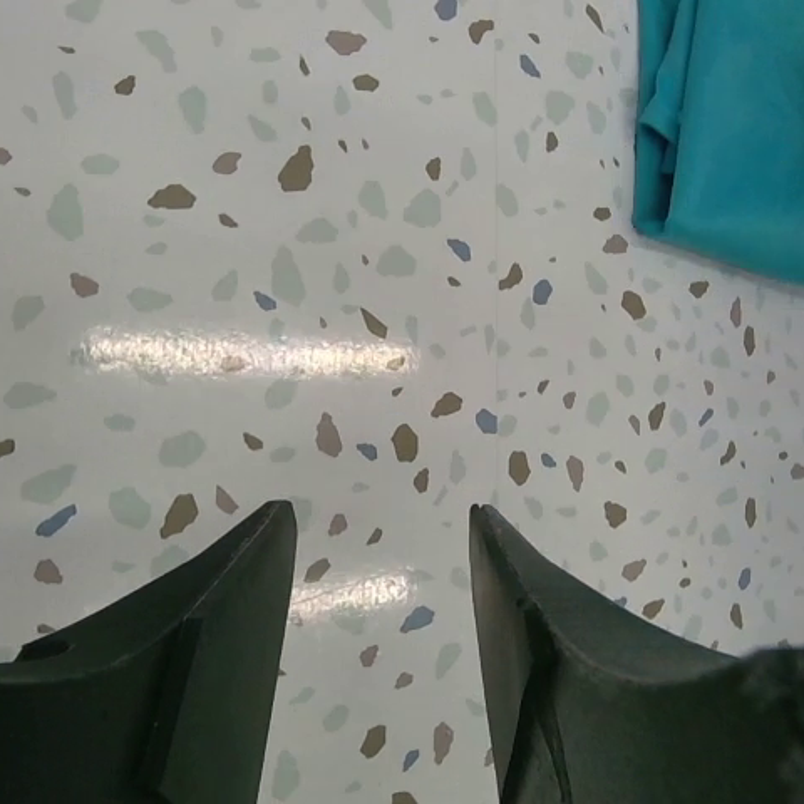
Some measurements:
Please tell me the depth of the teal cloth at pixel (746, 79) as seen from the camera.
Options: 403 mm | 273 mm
403 mm
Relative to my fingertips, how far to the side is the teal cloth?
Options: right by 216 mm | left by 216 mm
right by 216 mm
